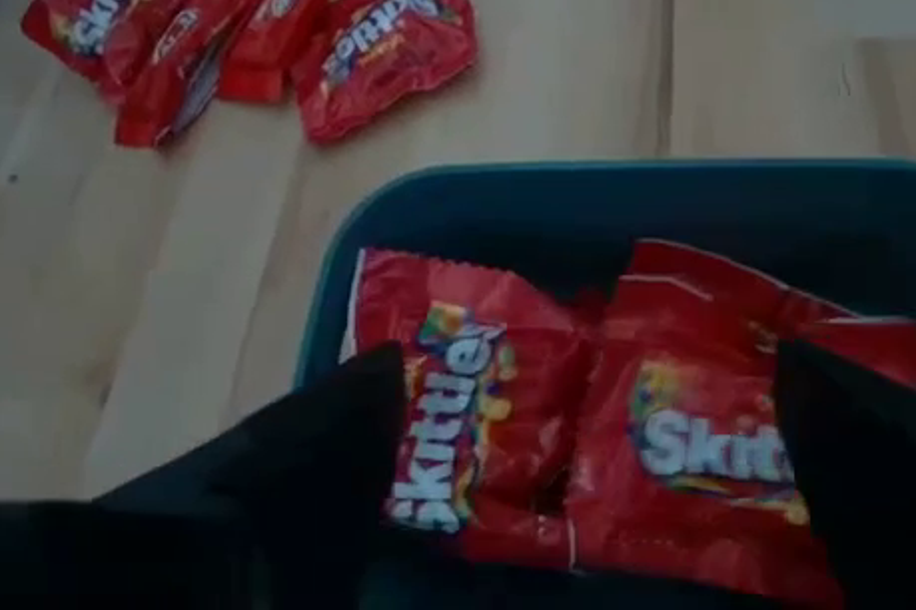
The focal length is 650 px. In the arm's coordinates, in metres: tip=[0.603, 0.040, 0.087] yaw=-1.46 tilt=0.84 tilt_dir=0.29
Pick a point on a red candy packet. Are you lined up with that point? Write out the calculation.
Red candy packet: pixel (394, 48)
Where the gripper would land if it went straight down: (609, 452)
Gap right in the picture ≈ -0.070 m
Gap up in the picture ≈ 0.147 m
Picture right, in the arm's axes = (cos(yaw), sin(yaw)) = (cos(-1.46), sin(-1.46)) = (0.111, -0.994)
Picture up, in the arm's axes = (-sin(yaw), cos(yaw)) = (0.994, 0.111)
Move = gap right × picture right + gap up × picture up = -0.070 × (0.111, -0.994) + 0.147 × (0.994, 0.111) = (0.138, 0.086) m
New position = tip + move = (0.603, 0.040) + (0.138, 0.086) = (0.741, 0.126) m
Distance to move = √(0.138² + 0.086²) = 0.163 m
Lined up (within 0.02 m)? 0.163 ≥ 0.02, so no
